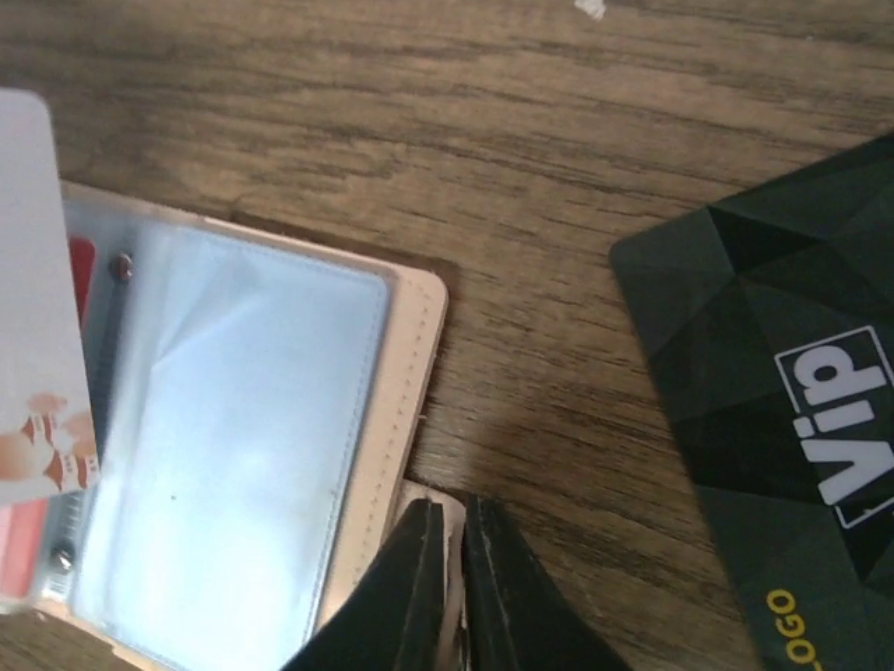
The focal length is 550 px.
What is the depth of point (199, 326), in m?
0.119
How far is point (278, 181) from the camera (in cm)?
11.9
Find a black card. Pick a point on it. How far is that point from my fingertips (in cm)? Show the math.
Where the fingertips would meet: pixel (453, 532), depth ≈ 9.5 cm
Black card: pixel (759, 294), depth ≈ 9.2 cm
Forward = object depth − fingertip depth = 9.2 − 9.5 = -0.3 cm
Right of the fingertips ≈ 5.2 cm
Down from the fingertips ≈ -4.1 cm
Distance = √(forward² + right² + down²) = √((-0.3)² + 5.2² + (-4.1)²) = 6.6 cm
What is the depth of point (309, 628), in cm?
11.2
